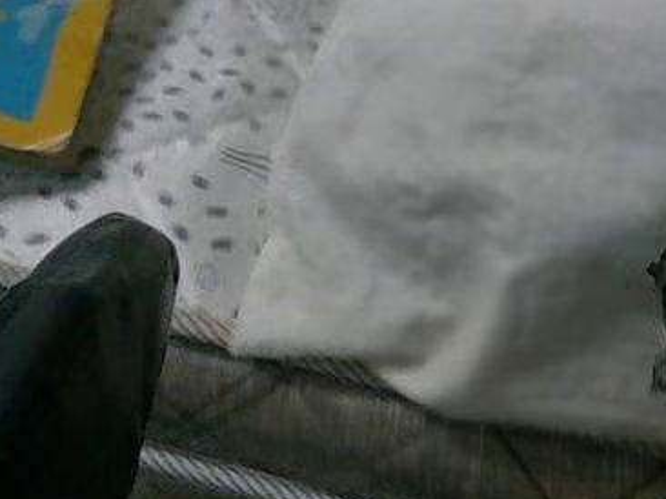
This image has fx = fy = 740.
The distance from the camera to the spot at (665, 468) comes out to 23.9 cm.
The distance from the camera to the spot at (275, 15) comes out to 39.2 cm.
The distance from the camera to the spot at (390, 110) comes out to 22.8 cm.
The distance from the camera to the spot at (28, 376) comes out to 6.4 cm.
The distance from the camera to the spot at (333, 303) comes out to 25.4 cm.
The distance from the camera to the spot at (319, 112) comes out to 25.1 cm.
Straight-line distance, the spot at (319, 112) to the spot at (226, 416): 12.1 cm.
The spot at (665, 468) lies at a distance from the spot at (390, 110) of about 14.7 cm.
